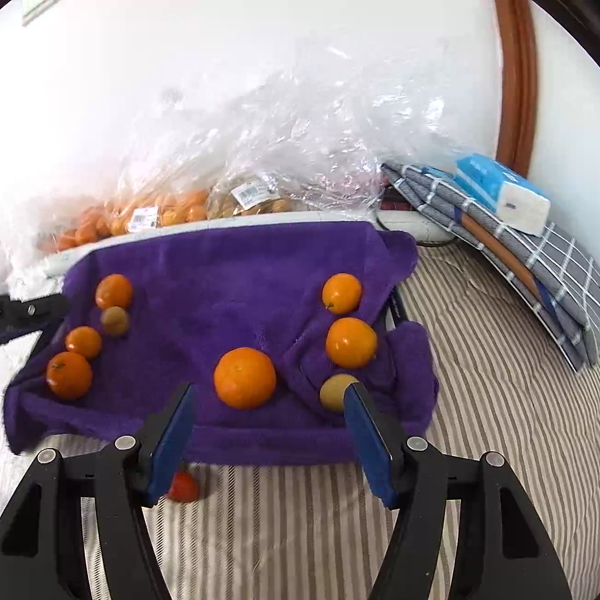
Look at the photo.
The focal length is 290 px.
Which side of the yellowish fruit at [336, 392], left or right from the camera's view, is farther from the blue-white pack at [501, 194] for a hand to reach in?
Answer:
left
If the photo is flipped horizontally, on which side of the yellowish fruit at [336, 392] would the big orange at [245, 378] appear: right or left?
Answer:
right
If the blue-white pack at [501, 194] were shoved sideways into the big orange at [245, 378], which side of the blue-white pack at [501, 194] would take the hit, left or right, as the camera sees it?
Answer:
left
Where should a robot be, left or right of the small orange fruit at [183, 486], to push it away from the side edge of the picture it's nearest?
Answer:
left
